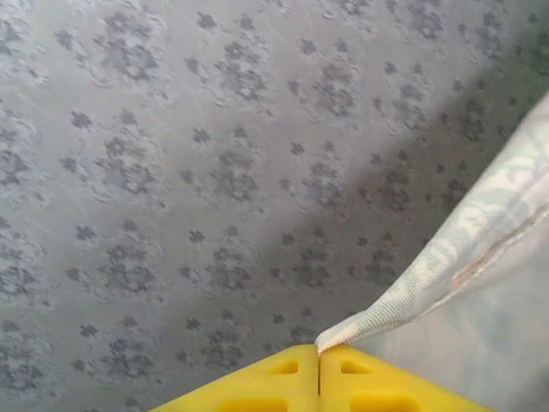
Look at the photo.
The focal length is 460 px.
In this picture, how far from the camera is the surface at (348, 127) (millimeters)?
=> 423 mm
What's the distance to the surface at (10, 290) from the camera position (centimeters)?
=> 36.0 cm
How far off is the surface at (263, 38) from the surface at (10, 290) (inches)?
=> 10.7 in
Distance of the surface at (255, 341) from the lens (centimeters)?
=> 46.5 cm
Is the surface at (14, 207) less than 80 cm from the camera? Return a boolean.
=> true
